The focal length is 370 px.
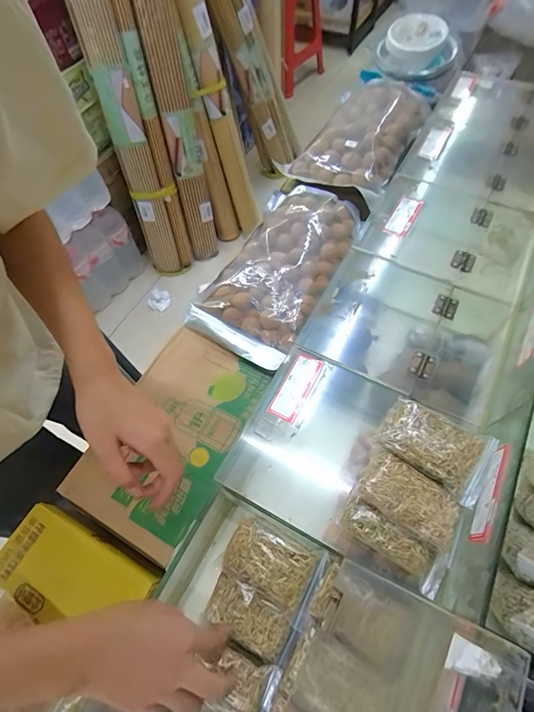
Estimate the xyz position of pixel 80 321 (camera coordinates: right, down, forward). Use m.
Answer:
(-0.170, -0.032, 0.336)

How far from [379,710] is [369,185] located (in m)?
0.705

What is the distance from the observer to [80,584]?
42.3 centimetres

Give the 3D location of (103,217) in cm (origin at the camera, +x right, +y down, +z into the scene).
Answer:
(-58.7, -49.7, 131.9)

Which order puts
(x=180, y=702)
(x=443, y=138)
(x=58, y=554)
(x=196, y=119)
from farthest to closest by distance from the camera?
(x=196, y=119) > (x=443, y=138) > (x=58, y=554) > (x=180, y=702)

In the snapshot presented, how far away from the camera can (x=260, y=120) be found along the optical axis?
5.146 feet

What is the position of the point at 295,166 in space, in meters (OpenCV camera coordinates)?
(0.054, -0.361, 0.703)

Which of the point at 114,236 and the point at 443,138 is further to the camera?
the point at 114,236

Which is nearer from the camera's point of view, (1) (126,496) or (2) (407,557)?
(2) (407,557)

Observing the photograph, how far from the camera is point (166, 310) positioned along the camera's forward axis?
1.461m

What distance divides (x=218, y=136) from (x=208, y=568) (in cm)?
134.0

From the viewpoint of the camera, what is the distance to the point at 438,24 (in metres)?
0.846

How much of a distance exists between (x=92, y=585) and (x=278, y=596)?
8.46 inches

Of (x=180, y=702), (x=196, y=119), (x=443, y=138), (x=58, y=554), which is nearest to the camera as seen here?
(x=180, y=702)

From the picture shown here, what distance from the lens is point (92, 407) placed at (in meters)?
0.322

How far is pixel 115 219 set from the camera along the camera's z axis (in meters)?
1.333

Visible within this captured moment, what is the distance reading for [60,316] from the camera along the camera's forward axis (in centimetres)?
32.6

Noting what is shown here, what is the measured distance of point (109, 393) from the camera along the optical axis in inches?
13.01

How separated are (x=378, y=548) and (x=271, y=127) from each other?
172.8 centimetres

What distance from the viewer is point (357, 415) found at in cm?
55.7

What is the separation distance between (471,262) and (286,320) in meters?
0.287

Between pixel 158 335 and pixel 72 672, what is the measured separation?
1.246m

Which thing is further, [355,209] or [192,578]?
[355,209]
